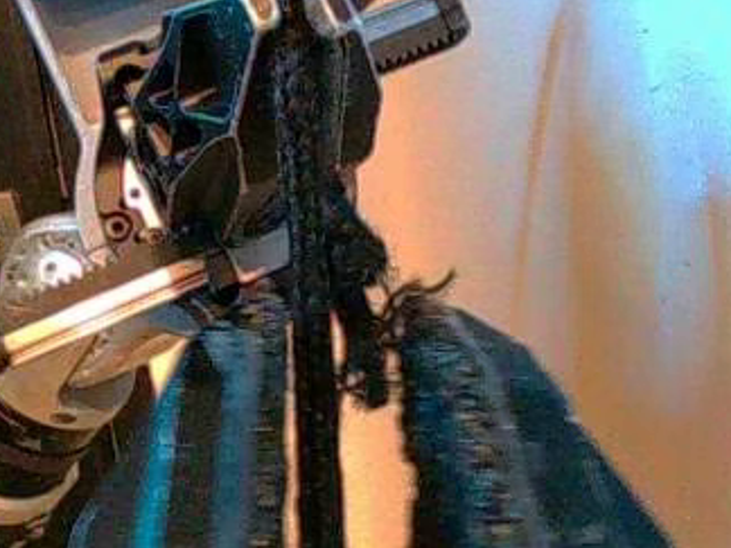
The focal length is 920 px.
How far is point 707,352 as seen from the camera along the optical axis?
8.66 inches

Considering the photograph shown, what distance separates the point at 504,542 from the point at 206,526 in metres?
0.02

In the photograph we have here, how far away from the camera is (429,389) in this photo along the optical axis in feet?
0.30

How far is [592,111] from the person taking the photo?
263 millimetres

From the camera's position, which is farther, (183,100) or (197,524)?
(183,100)

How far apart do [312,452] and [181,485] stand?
0.01 metres

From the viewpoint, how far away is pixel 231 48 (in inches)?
4.20

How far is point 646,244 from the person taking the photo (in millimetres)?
241

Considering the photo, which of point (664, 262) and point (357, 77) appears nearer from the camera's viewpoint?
point (357, 77)

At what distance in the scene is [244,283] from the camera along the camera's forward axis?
0.15m

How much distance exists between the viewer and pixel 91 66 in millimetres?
191

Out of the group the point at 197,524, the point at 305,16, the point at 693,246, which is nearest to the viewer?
the point at 197,524

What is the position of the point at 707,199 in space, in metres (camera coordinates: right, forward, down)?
(0.075, 0.211, -0.017)

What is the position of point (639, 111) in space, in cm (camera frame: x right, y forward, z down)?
(6.8, 23.5, -4.1)

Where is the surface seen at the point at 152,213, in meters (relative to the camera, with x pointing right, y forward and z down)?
(-0.041, 0.173, -0.012)

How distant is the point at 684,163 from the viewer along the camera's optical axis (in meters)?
0.22

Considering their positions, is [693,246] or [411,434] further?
[693,246]

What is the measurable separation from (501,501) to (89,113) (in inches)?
5.63

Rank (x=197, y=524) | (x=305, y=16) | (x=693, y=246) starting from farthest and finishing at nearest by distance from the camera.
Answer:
(x=693, y=246)
(x=305, y=16)
(x=197, y=524)

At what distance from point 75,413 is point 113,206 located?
5.73 inches

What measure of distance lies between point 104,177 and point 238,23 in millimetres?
82

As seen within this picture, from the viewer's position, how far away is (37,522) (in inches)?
13.45

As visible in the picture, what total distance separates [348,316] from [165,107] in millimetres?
44
